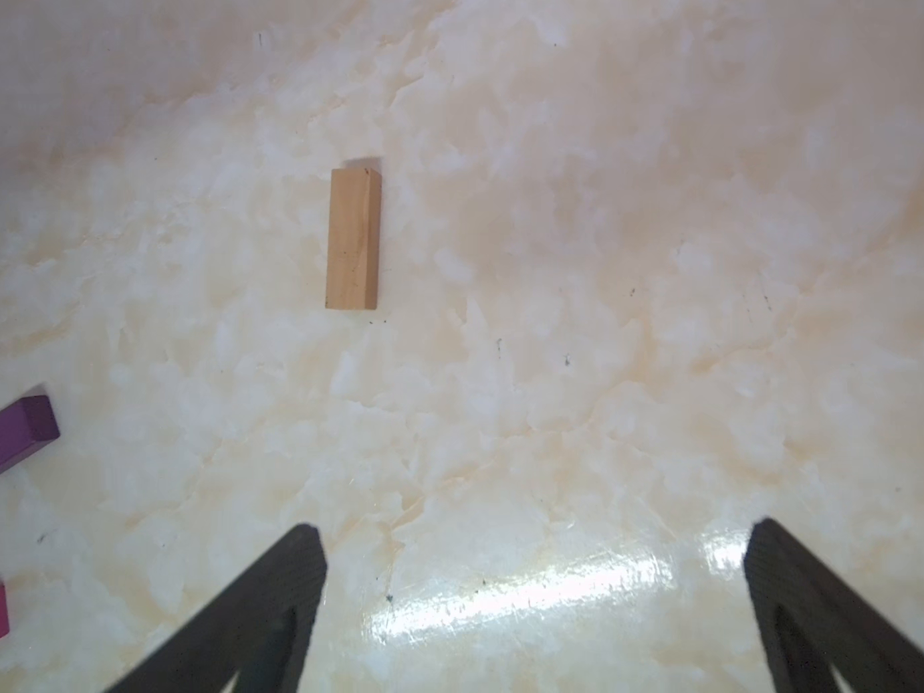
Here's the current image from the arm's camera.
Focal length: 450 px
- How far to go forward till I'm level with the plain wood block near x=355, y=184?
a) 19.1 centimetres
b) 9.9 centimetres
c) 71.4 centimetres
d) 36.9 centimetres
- a)
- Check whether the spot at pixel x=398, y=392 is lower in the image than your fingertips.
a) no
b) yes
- a)
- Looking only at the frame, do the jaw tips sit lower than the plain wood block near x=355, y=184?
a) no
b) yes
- b)
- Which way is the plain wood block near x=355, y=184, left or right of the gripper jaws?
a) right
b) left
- b)
